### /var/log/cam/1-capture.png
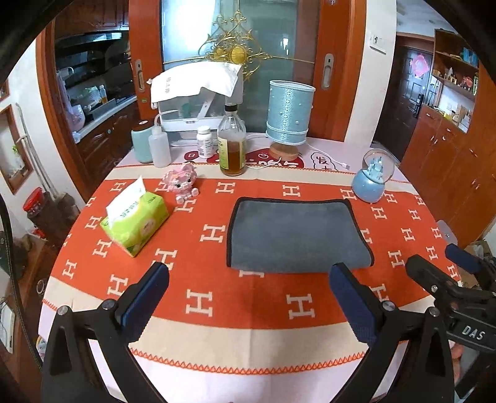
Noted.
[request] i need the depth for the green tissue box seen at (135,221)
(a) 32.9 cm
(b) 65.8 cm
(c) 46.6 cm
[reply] a
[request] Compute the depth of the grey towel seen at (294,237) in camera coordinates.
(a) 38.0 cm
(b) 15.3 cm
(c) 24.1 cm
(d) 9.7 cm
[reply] a
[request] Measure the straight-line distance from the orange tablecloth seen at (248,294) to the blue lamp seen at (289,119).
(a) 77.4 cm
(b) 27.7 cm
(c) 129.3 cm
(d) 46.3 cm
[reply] d
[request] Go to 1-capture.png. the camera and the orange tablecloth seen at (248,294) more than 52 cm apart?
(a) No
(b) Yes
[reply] a
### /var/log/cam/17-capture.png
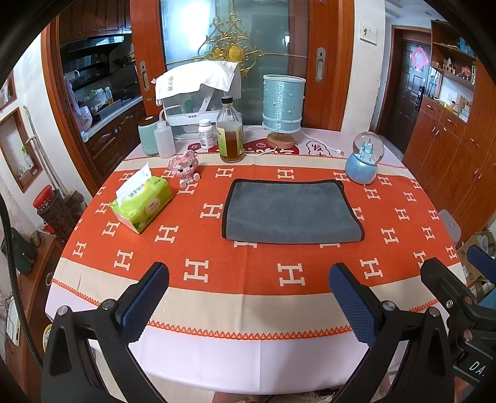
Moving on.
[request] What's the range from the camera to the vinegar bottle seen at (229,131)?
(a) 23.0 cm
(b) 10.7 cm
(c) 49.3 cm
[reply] c
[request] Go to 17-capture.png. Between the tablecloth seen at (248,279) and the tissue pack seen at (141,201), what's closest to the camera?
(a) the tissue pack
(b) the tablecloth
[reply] b
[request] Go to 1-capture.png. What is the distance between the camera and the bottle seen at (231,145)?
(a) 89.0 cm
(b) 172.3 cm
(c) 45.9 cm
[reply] c
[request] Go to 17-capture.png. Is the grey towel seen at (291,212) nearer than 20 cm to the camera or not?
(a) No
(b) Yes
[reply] a
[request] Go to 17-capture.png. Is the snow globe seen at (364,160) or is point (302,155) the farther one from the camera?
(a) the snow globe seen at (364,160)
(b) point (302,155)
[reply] b
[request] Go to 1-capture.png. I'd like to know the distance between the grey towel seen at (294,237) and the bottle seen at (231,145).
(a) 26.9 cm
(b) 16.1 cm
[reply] a
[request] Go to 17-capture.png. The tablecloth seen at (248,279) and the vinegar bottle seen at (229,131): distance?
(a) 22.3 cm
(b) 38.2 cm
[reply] b
